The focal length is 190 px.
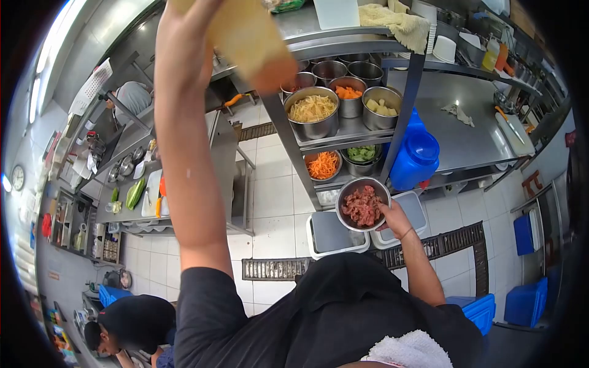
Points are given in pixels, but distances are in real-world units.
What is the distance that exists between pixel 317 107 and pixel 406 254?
0.476m

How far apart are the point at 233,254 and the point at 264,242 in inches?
13.69

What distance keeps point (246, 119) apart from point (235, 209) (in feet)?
4.427

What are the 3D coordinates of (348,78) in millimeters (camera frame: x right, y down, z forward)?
(169, -329, 494)

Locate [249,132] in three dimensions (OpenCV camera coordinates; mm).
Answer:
(-547, -668, 2233)

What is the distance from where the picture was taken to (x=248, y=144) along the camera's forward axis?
2.086m

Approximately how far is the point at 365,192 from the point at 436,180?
86.8 centimetres

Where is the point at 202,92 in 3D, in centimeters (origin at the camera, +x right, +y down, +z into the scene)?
(-10.2, -10.5, 17.4)

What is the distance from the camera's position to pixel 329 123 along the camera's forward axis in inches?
19.33

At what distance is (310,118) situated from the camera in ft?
1.590

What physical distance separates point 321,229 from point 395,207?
1.463ft

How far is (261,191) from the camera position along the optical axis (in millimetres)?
1835

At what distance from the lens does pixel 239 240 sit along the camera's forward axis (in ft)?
5.742

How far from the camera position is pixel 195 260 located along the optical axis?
0.254 m

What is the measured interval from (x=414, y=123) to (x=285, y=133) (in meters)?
0.451

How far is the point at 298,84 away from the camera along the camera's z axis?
58.4 centimetres

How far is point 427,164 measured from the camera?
506mm

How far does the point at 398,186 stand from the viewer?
2.185ft
